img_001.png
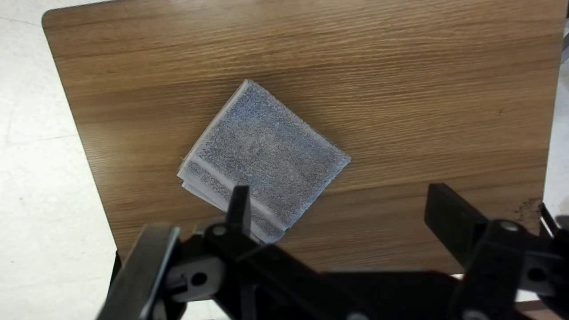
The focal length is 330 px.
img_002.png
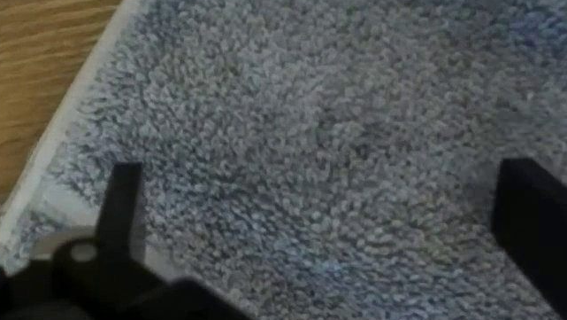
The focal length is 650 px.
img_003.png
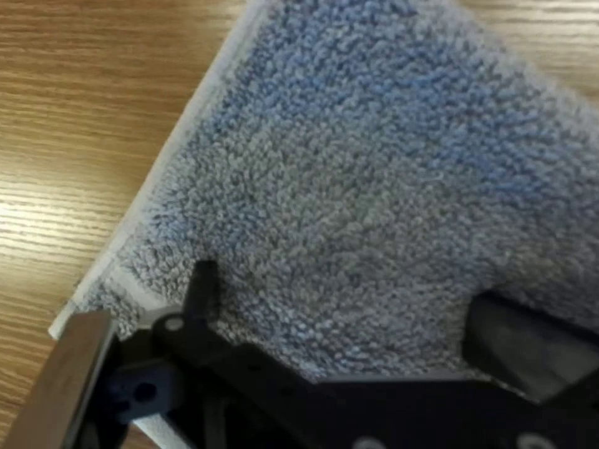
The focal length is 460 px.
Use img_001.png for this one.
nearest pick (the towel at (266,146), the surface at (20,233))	The towel at (266,146)
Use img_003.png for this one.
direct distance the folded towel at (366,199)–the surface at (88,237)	11.9 cm
